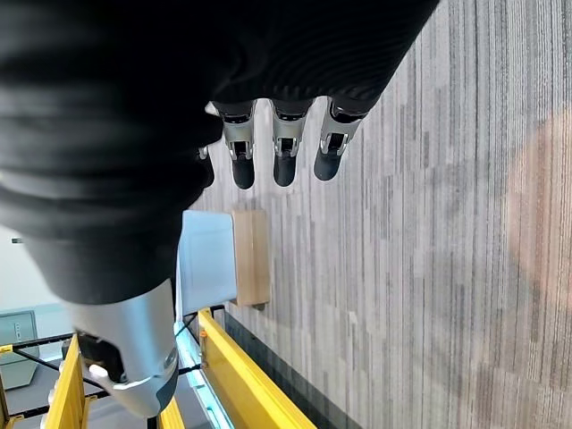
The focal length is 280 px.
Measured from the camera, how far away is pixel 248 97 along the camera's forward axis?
0.289ft

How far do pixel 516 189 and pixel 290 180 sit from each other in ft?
1.559

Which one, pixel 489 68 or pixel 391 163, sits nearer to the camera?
pixel 489 68

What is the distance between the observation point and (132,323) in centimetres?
7.3

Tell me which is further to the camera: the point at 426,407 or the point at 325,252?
the point at 325,252

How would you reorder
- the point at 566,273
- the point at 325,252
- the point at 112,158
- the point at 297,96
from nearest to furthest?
the point at 112,158
the point at 297,96
the point at 566,273
the point at 325,252

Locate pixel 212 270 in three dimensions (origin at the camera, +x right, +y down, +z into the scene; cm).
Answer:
(-23.5, 16.5, 110.0)

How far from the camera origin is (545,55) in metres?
0.410

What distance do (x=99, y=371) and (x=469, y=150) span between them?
2.039ft

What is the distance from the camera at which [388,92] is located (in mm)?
630

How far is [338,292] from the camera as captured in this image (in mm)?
848

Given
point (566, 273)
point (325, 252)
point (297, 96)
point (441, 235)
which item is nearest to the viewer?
point (297, 96)

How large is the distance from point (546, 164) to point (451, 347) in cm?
38.0

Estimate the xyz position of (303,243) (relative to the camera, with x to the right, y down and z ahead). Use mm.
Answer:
(106, 53, 961)

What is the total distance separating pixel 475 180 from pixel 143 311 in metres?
0.603

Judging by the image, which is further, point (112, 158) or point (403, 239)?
point (403, 239)

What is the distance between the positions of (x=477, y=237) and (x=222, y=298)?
88.8 centimetres

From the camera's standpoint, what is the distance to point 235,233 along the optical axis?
1145 mm

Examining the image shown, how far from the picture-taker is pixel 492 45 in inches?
18.27

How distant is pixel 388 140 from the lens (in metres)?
0.645

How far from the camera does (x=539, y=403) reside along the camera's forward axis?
18.42 inches

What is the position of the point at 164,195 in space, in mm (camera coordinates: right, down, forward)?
(-23, -7, 61)
